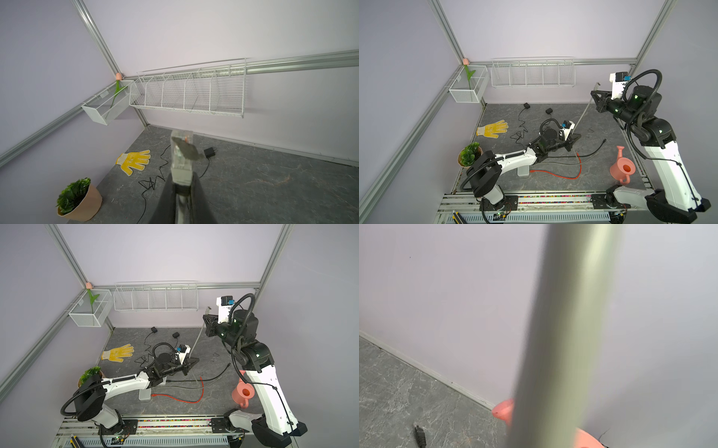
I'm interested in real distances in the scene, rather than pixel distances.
the spot at (x=488, y=297)–the spot at (x=694, y=342) distance: 377 millimetres
the spot at (x=377, y=327) depth value: 623 millimetres
depth of the spot at (x=694, y=342): 559 millimetres
distance from camera to the spot at (x=521, y=272): 552 millimetres
depth to the spot at (x=373, y=261): 577 millimetres
camera range to the spot at (x=700, y=233): 513 millimetres
